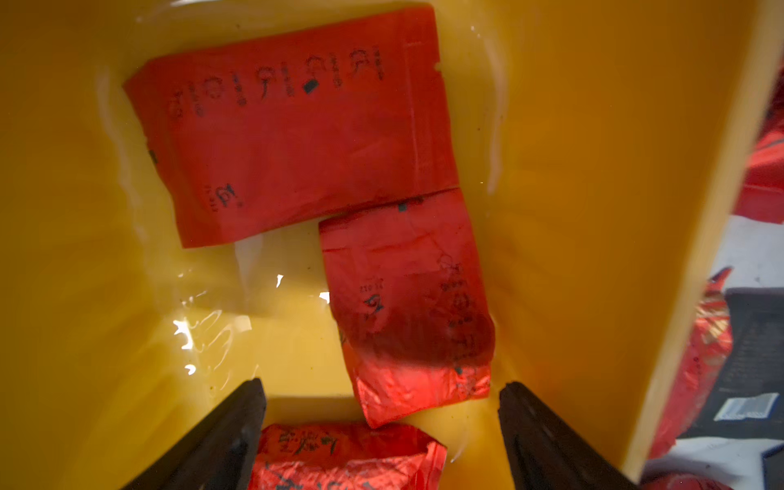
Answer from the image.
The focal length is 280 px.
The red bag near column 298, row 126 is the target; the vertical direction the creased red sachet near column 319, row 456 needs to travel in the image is up.
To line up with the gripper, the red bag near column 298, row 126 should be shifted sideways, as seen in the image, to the right.
